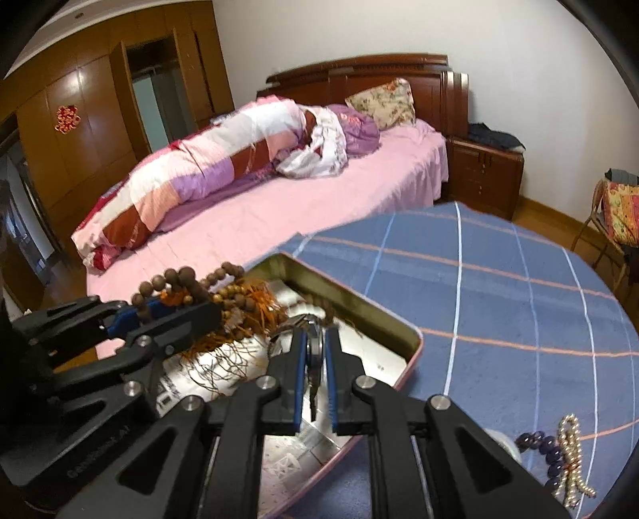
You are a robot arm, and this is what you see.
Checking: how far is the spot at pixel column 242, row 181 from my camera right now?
86.1 centimeters
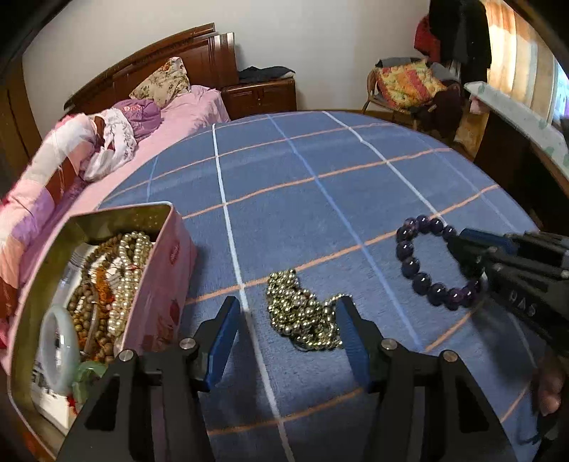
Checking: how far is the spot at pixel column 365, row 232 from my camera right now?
16.5 centimeters
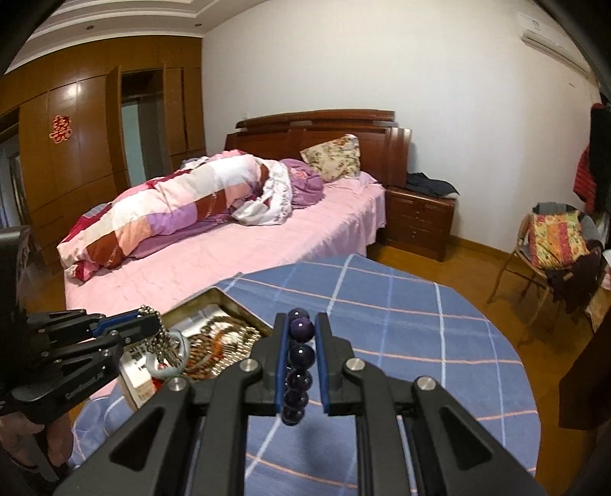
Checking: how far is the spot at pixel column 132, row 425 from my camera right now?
4.0 centimeters
